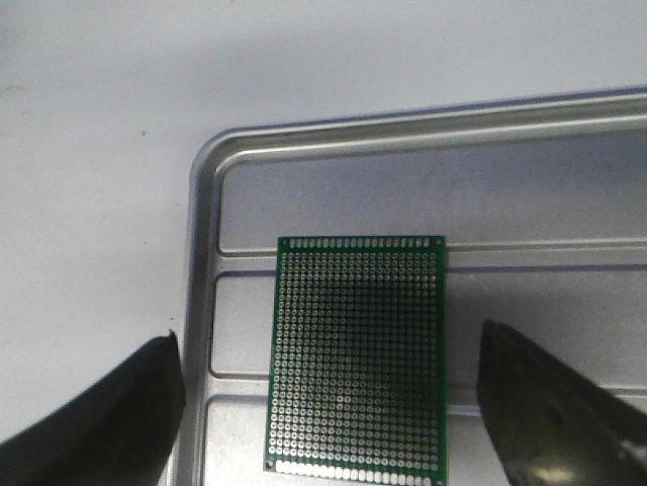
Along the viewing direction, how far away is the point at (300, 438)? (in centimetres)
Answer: I'd estimate 17.2 cm.
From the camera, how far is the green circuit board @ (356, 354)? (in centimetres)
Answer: 17.3 cm.
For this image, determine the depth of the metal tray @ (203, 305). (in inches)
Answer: It's 7.5 in away.
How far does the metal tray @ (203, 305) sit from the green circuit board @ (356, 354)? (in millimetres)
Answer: ~62 mm
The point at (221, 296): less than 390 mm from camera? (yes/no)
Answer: Yes
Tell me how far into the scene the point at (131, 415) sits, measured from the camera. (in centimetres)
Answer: 8.9 cm, roughly.
